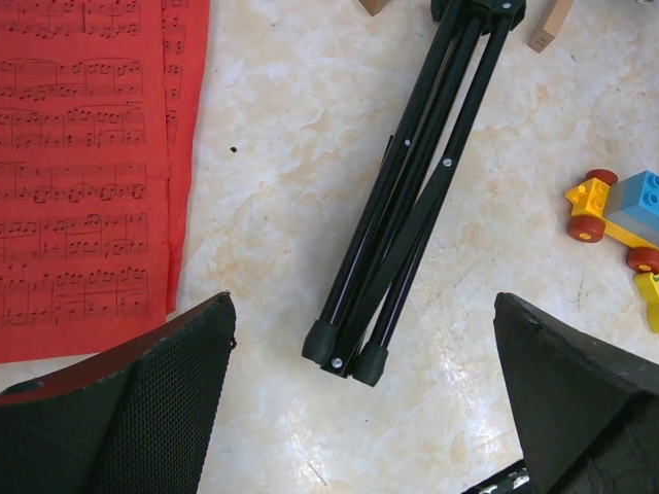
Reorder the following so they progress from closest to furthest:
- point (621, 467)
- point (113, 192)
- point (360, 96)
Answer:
1. point (621, 467)
2. point (113, 192)
3. point (360, 96)

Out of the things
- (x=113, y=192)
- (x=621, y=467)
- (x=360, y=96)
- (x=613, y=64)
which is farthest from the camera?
(x=613, y=64)

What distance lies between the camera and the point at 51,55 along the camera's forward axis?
0.331 metres

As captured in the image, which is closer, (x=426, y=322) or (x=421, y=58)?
(x=426, y=322)

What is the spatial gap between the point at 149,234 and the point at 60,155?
0.082 meters

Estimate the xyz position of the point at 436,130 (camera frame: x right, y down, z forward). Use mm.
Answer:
(78, -85, 319)

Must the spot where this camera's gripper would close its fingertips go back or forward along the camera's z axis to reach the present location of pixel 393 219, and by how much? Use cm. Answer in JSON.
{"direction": "forward", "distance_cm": 14.8}

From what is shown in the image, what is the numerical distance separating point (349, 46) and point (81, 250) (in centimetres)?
26.0

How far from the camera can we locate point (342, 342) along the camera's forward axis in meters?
0.276

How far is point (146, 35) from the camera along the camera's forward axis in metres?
0.339

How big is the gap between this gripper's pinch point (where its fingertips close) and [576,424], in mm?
74

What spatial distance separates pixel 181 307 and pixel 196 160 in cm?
10.9

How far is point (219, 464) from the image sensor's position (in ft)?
0.992

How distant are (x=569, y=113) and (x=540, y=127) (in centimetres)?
3.8

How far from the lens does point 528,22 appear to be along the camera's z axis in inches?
16.19

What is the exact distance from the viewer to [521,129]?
1.272ft

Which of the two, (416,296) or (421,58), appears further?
(421,58)

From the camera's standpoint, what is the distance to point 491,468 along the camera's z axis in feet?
1.074

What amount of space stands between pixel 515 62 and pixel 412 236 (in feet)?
0.756

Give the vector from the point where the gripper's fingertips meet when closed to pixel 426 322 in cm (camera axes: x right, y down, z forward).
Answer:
(6.4, 3.9, 19.3)

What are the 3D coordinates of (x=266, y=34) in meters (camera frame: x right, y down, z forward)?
(-0.051, -0.174, 0.367)

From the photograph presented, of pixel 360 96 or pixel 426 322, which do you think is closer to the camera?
pixel 426 322

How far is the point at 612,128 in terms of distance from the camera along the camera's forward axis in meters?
0.404

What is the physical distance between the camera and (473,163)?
14.72 inches

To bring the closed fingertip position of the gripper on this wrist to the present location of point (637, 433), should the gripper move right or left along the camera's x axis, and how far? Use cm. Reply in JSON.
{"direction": "right", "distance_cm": 3.8}

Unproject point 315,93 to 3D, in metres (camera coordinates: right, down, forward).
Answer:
(-0.011, -0.125, 0.364)

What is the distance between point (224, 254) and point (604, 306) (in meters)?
0.320
